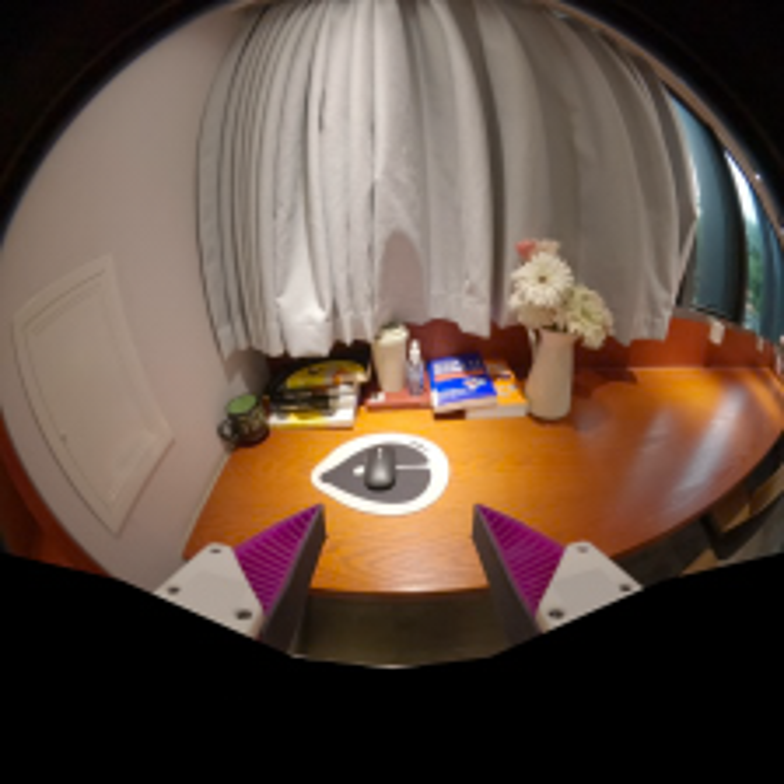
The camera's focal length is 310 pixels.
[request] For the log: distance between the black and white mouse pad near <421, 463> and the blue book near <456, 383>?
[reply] 9in
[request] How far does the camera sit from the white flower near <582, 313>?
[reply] 19in
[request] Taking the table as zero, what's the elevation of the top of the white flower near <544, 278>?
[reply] 14in
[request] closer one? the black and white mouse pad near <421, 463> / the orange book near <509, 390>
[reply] The black and white mouse pad
